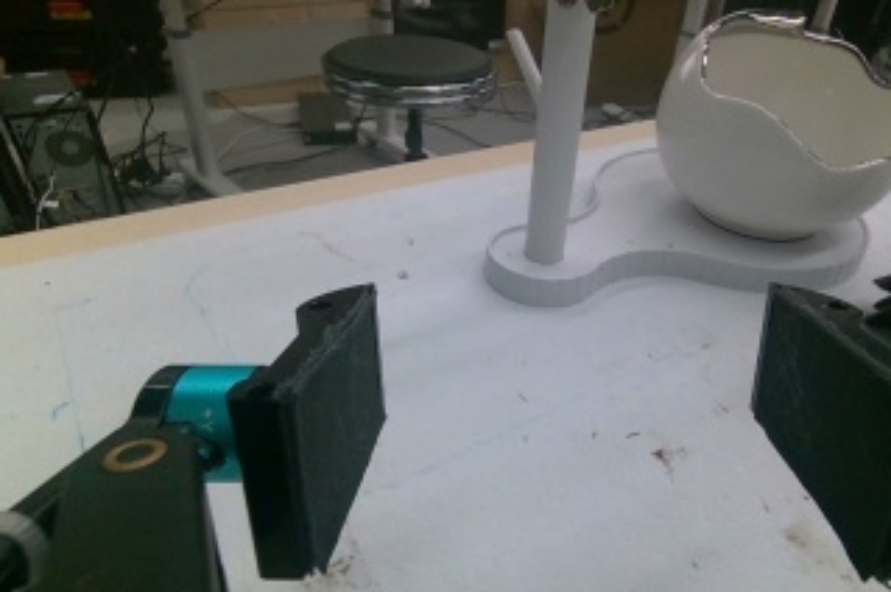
- How far is the white post at pixel x=571, y=20 from where the picture was taken? Measure in m.
= 0.232
- Looking at the white bowl, how wide is it? Measure in m.
= 0.123
- Give the 3D distance separating the white post at pixel x=571, y=20 and the white bowl at pixel x=794, y=90. Measure in m.
= 0.191
- depth of the white bowl
Measure in m.
= 0.356
